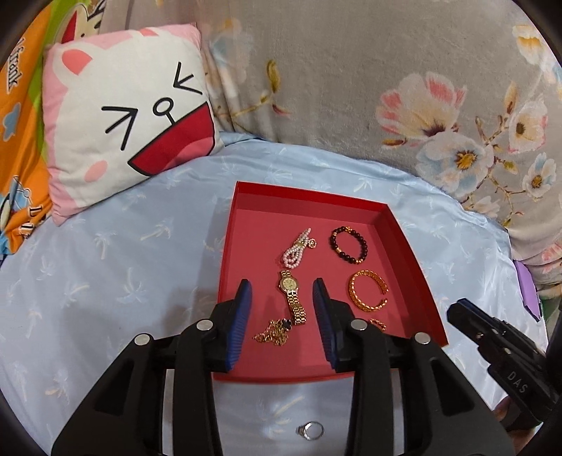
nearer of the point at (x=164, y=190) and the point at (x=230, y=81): the point at (x=164, y=190)
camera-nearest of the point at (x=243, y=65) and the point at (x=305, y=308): the point at (x=305, y=308)
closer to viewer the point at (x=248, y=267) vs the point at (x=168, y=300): the point at (x=168, y=300)
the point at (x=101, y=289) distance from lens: 7 inches
